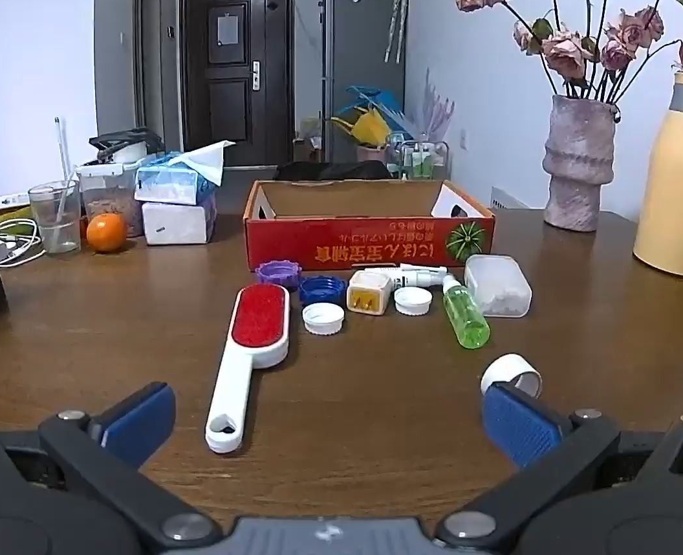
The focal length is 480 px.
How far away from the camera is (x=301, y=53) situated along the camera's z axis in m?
4.63

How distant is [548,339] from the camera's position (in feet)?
1.57

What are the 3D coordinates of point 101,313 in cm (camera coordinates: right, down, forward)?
(-27.8, 4.3, 51.5)

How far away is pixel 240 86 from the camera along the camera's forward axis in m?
4.69

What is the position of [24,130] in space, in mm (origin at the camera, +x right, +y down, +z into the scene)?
(-2040, -935, 2528)

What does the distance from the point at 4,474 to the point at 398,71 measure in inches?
136.64

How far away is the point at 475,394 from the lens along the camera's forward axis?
1.304ft

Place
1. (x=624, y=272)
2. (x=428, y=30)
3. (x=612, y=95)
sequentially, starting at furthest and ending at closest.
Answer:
(x=428, y=30), (x=612, y=95), (x=624, y=272)

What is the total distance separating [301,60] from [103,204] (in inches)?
176.48

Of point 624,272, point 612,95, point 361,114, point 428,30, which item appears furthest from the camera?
point 361,114

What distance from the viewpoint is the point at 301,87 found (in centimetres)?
478.4

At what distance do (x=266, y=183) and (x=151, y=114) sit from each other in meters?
3.71

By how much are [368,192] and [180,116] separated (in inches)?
177.78

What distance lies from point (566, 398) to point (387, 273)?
256mm

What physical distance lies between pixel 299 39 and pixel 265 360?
4.88 m

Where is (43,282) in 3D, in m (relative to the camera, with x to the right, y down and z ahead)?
(-0.416, 0.009, 0.586)

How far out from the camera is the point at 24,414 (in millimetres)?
341

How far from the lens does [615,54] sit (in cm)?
61.6

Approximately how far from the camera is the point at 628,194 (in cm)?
101.3

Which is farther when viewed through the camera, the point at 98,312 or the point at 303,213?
the point at 303,213

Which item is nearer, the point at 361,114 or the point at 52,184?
the point at 52,184

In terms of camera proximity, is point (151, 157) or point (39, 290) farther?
point (151, 157)

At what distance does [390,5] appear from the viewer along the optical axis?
2.96 m
